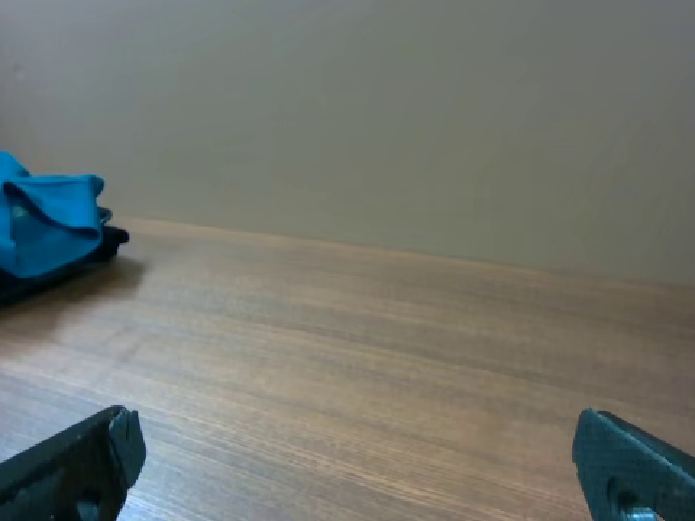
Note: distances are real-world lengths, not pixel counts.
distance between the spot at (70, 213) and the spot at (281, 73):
0.309 m
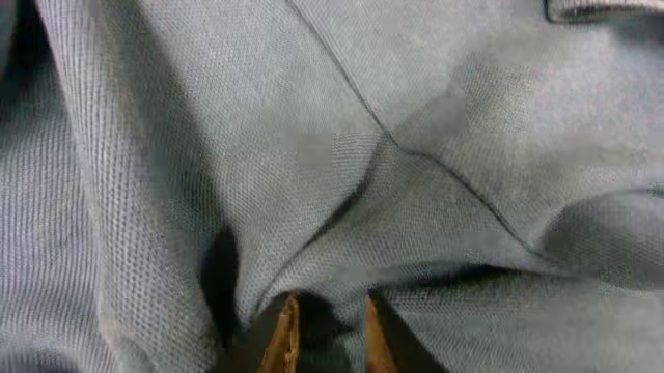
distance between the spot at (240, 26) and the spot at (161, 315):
0.082 m
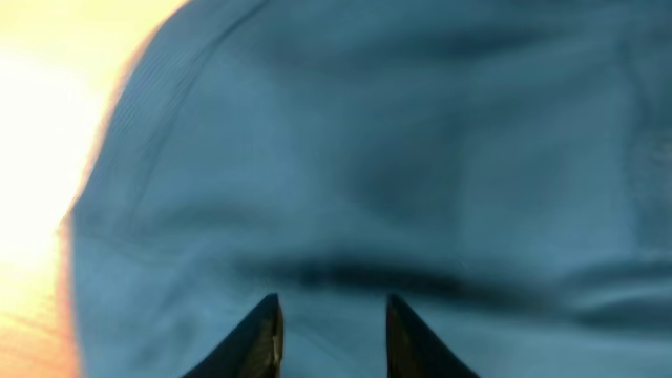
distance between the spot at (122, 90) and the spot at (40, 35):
0.025 m
